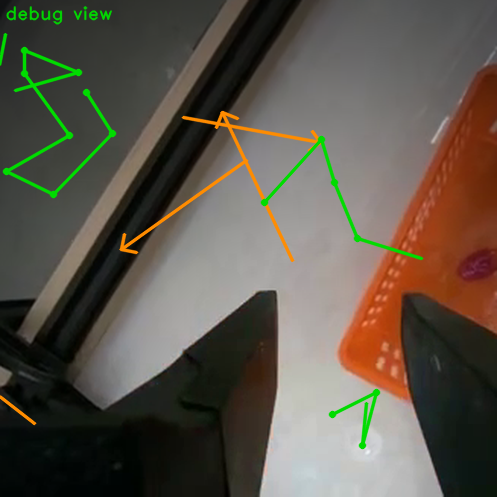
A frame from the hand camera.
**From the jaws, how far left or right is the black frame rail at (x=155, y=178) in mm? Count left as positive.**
95

